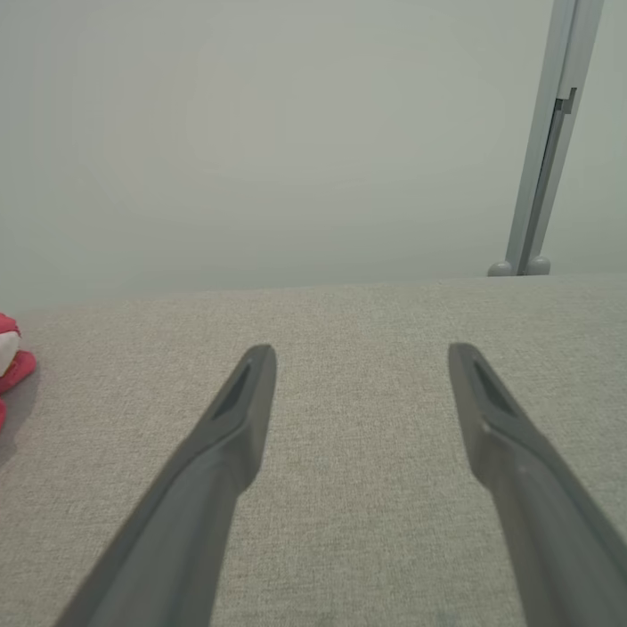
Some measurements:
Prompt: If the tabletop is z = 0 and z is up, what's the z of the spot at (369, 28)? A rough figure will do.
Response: 0.21 m

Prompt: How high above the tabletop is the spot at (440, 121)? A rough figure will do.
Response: 0.10 m

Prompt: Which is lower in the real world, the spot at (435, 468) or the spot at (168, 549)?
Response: The spot at (435, 468)

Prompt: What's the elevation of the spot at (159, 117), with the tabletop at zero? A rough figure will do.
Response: 0.12 m

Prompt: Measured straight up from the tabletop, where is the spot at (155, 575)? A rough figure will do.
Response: 0.14 m

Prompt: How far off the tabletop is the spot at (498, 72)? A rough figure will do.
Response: 0.16 m

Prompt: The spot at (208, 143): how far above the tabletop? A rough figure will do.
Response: 0.08 m

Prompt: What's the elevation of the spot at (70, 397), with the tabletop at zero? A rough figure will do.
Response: 0.00 m

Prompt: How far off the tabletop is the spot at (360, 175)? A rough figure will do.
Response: 0.03 m

